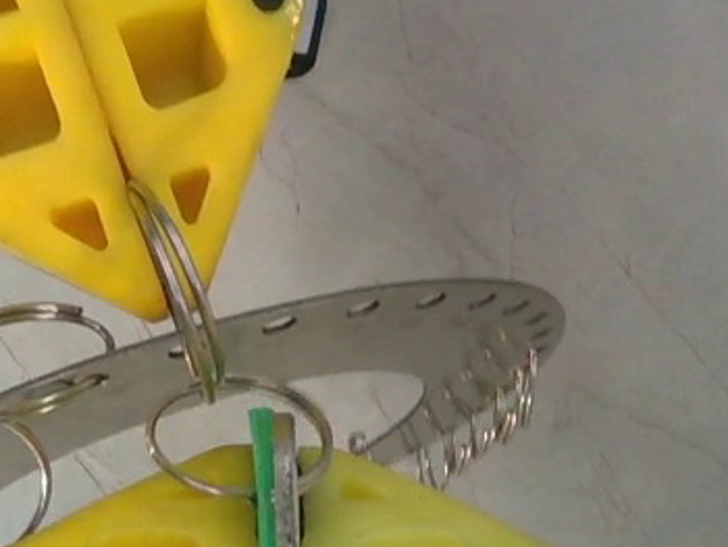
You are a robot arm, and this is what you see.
Q: Range to the green-headed key seen at (x=269, y=498)?
A) 7.3cm B) 33.6cm C) 15.6cm
A: A)
Q: what is distance of the spot at (x=373, y=512) to the camera
A) 7.8cm B) 4.1cm
A: A)
Q: Judging from the image, how far is the spot at (x=234, y=508) from the green-headed key seen at (x=269, y=498) in cm?
A: 0.7cm
Q: From the camera, how far is the spot at (x=177, y=446)?
A) 68.9cm B) 25.0cm C) 41.5cm
A: B)
Q: I'd like the distance from the camera to the spot at (x=283, y=460).
A) 3.5cm B) 7.4cm
A: B)
Q: Which one's further back, the spot at (x=531, y=435) or the spot at (x=234, y=508)?
A) the spot at (x=531, y=435) B) the spot at (x=234, y=508)
A: A)
Q: How far is the spot at (x=333, y=496) from me, looking through this camera?
A) 4.8cm B) 8.2cm
A: B)
